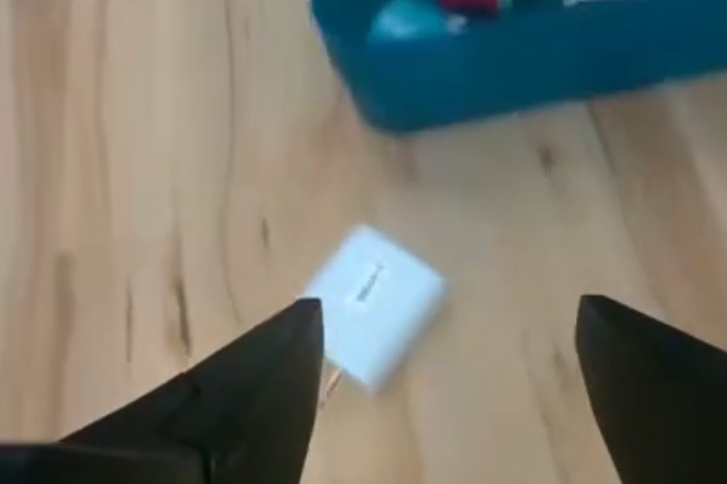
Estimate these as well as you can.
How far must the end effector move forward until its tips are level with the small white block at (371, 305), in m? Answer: about 0.087 m
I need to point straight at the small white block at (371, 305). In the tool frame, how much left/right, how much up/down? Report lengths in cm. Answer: 2.2 cm left; 4.3 cm down
